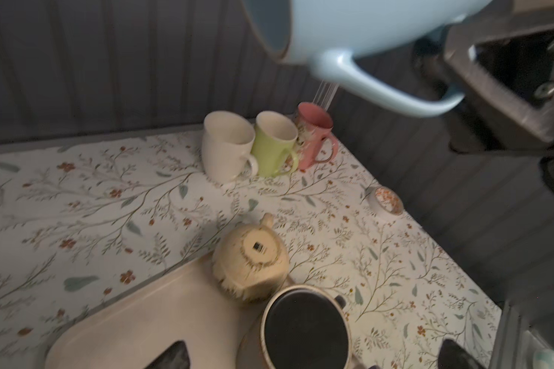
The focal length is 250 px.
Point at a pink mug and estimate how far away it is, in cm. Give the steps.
Location: (311, 144)
Edges: (297, 136), (332, 134)
Size in pixels = √((332 - 297)² + (136 - 134)²) = 35 px
Actual size ≈ 7.5 cm
Distance = focal length × actual size / size in pixels = 250 × 7.5 / 35 = 53.6 cm
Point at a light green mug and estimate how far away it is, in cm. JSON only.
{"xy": [269, 143], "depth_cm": 45.8}
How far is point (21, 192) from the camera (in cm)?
32.4
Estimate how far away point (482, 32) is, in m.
0.12
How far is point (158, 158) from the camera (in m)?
0.45
